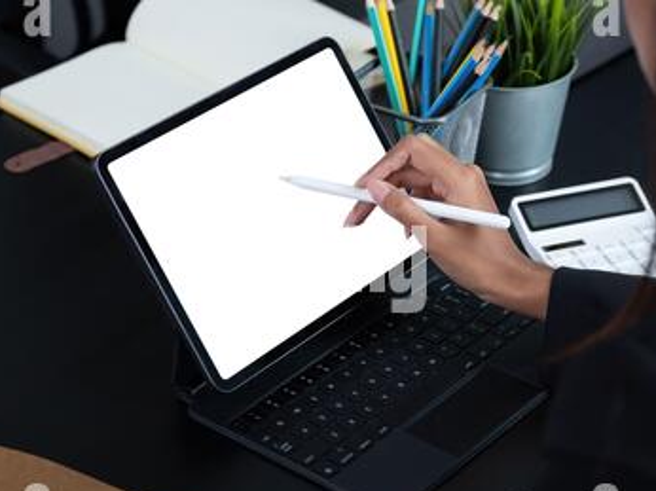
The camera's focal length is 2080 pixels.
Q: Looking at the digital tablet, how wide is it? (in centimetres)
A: 26
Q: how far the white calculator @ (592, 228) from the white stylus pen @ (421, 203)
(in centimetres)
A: 24
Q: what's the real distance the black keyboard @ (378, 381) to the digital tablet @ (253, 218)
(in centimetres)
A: 15
